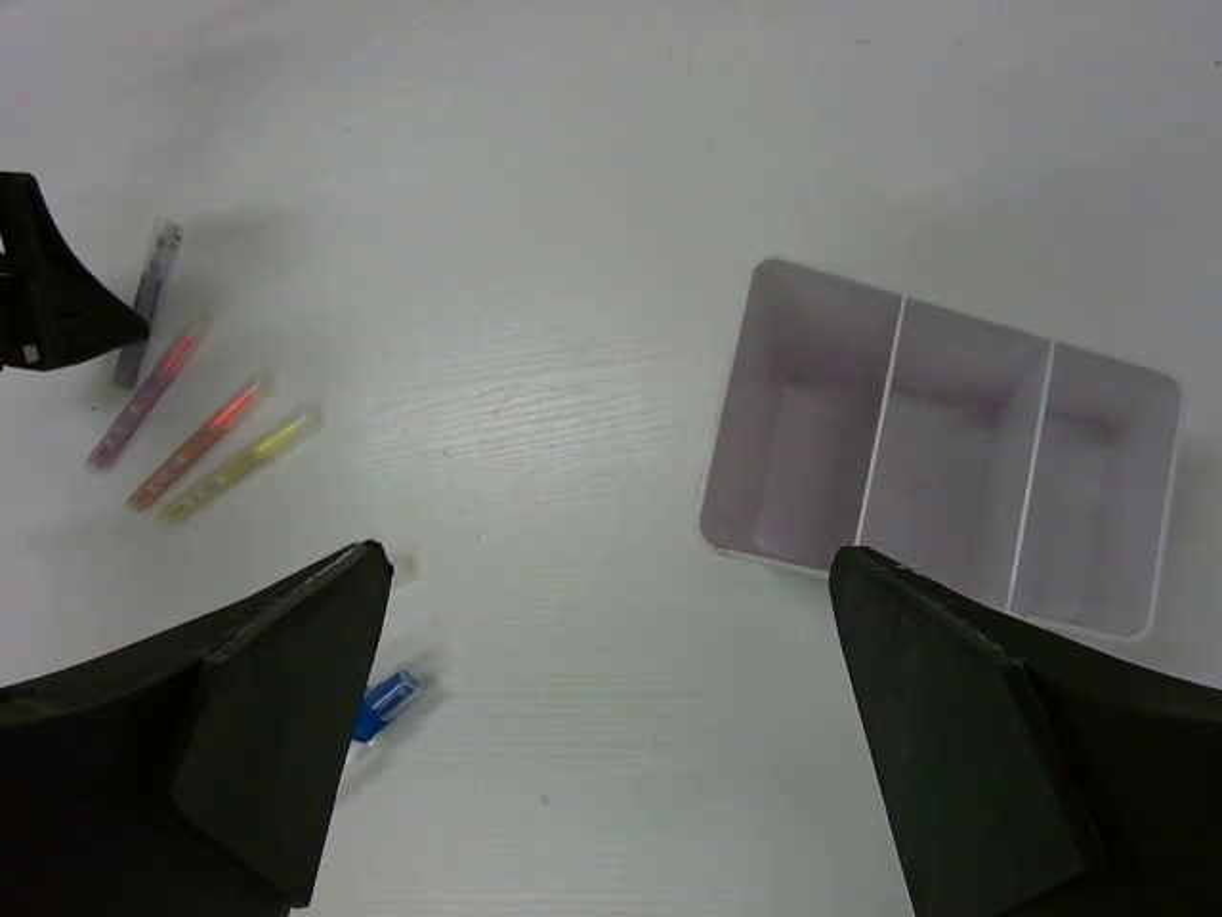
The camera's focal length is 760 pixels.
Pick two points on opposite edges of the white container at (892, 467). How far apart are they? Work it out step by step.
Physical size ≈ 15.6 cm
Opposite edges: (727, 400), (1168, 501)
Size in pixels = √((1168 − 727)² + (501 − 400)²) = 452 px
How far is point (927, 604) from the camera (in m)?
0.106
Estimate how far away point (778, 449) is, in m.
0.352
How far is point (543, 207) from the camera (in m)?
0.411
